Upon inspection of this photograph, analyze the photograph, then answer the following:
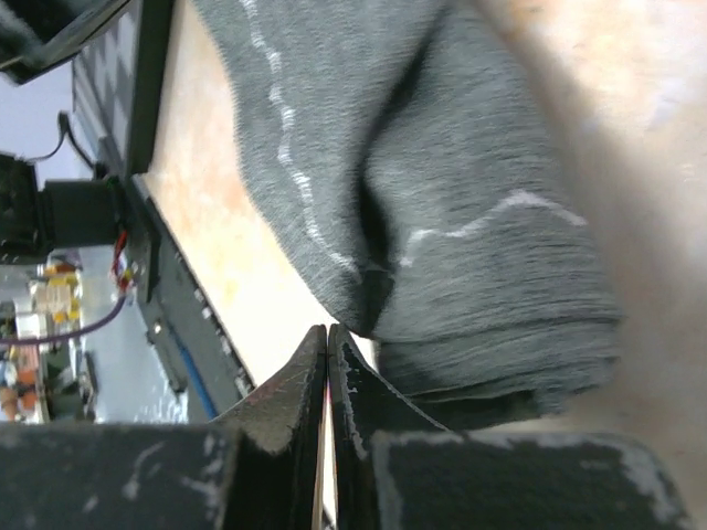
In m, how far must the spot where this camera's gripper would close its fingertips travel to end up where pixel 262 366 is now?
0.117

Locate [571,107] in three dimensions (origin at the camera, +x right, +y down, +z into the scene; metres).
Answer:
(0.048, -0.035, 0.106)

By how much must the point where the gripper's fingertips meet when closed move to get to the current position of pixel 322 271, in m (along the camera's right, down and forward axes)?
(-0.001, -0.020, -0.018)

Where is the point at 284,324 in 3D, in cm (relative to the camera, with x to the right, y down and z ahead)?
(-3.3, 2.8, 22.7)

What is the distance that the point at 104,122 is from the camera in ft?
1.339

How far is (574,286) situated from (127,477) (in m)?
0.083

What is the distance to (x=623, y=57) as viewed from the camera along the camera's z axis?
0.315 feet

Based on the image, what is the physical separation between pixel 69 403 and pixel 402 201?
3221 mm

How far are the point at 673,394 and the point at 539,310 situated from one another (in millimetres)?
34

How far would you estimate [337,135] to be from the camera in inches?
4.75

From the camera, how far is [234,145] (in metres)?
0.248

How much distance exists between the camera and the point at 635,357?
3.97 inches

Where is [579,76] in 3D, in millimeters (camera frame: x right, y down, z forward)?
(49, -41, 104)

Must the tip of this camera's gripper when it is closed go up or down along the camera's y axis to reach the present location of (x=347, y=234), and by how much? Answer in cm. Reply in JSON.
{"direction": "up", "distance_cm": 2.9}

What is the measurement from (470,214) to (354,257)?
3.4 cm

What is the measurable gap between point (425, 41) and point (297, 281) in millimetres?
126

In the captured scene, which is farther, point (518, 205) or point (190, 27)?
point (190, 27)

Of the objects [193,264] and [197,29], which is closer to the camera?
[197,29]

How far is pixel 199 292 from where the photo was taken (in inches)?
12.66

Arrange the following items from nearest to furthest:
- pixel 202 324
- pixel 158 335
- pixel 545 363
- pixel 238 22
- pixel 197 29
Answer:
pixel 545 363
pixel 238 22
pixel 197 29
pixel 202 324
pixel 158 335

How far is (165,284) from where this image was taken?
1.246ft

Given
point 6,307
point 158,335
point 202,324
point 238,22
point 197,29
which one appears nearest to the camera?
point 238,22

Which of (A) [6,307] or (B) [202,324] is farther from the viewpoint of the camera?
(A) [6,307]

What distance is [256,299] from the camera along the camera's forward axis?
0.250m

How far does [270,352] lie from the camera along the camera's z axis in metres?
0.244

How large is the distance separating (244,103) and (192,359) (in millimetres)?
243

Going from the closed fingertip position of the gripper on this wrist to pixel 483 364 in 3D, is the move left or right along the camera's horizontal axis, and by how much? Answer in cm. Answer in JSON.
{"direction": "right", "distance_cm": 3.4}
